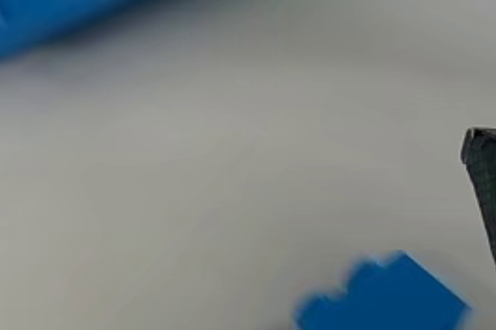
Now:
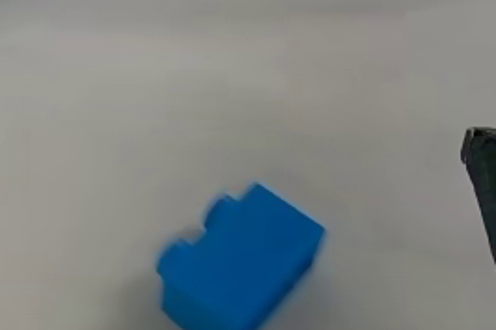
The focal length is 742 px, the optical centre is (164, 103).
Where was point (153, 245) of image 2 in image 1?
[297, 300]
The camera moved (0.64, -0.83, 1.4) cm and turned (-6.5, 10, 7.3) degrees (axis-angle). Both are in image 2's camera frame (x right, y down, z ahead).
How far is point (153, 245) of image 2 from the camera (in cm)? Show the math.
Match in image 1: (297, 300)
Lens distortion: small
With the camera's turn undone = (297, 300) rotated by (6.5, -10, -7.3) degrees = (183, 200)
Disparity in y = 200 − 245 = -45 px
Pixels from centre = 200 − 103 = 97 px
Depth = (focal length × move down − pixels from centre × move ahead) / disparity = (742 × (-0.83) − 97 × 1.4) / (-45) = (-615.86 − 135.8) / (-45) = -751.66 / (-45) = 16.7 cm
